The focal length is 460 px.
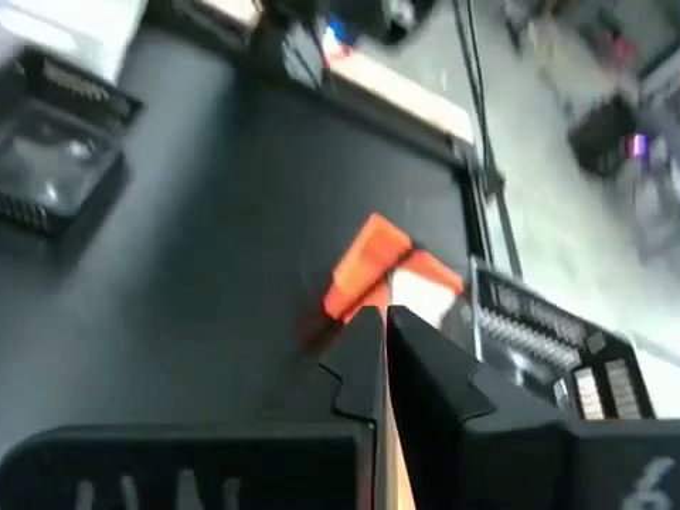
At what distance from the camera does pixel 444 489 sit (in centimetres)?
6.6

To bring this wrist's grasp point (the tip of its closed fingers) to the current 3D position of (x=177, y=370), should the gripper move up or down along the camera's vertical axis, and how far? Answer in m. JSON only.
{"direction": "down", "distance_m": 0.073}

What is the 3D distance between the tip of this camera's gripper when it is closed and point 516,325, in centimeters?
24.7

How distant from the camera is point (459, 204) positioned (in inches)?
27.44

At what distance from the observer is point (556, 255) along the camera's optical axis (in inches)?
98.02

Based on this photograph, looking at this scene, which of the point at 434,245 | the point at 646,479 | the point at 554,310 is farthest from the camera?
the point at 434,245

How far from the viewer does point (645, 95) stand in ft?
11.336

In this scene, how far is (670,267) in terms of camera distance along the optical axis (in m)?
3.060

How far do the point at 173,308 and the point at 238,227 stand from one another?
115 mm

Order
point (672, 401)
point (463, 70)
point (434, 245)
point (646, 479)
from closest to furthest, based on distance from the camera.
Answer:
point (646, 479), point (434, 245), point (672, 401), point (463, 70)

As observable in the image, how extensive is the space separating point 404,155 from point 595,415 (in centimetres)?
46.2

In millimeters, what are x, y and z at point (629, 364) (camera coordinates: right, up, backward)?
(211, -80, -329)

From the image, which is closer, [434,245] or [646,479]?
[646,479]

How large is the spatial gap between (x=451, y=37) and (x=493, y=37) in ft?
2.499

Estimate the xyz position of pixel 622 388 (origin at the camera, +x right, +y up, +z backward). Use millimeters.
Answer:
(204, -96, -326)

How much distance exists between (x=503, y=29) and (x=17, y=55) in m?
4.658

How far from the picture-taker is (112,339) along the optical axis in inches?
14.10

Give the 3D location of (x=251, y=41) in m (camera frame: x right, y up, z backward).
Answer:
(-0.119, 0.287, -0.624)

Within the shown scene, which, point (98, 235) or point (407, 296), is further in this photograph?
point (98, 235)

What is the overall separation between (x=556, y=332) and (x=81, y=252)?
1.238ft

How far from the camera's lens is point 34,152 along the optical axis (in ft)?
1.349

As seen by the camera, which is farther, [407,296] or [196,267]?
[196,267]

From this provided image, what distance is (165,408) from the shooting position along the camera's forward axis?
1.142ft

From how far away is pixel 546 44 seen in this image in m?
4.217

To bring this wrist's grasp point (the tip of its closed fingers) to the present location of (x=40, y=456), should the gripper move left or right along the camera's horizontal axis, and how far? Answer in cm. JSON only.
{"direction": "left", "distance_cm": 3.6}

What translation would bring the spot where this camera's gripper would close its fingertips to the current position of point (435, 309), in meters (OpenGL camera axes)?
(0.056, -0.020, -0.220)

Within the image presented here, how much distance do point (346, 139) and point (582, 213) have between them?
9.112ft
